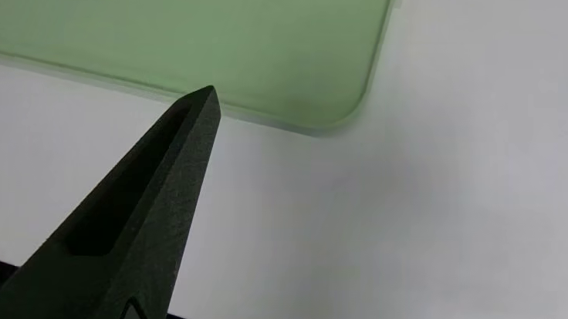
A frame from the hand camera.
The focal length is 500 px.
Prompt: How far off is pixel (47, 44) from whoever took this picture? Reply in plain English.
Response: From the lens, pixel (47, 44) is about 424 millimeters away.

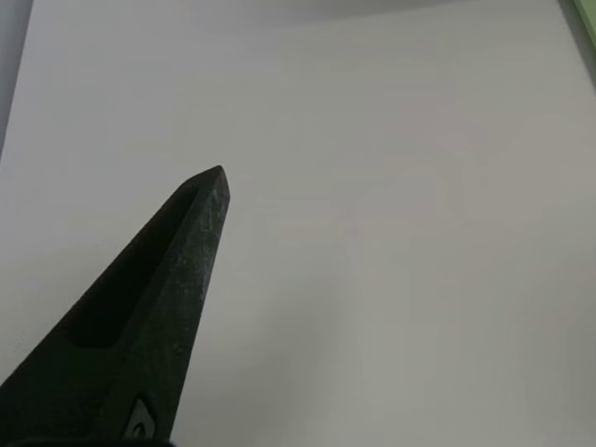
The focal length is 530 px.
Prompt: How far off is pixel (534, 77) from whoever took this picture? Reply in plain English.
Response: From the lens, pixel (534, 77) is about 352 millimeters away.

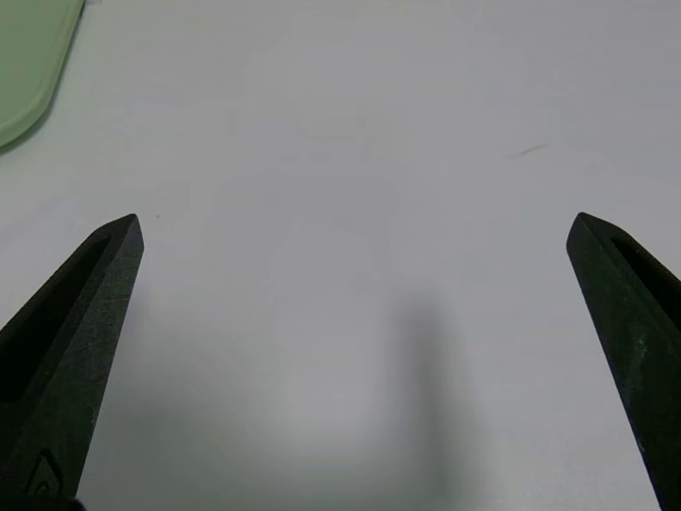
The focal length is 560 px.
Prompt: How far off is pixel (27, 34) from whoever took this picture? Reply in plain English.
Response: From the lens, pixel (27, 34) is about 241 millimeters away.

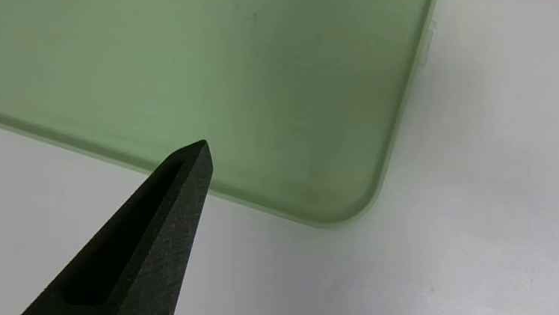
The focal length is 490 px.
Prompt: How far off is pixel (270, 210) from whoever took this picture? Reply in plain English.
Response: From the lens, pixel (270, 210) is about 312 millimeters away.

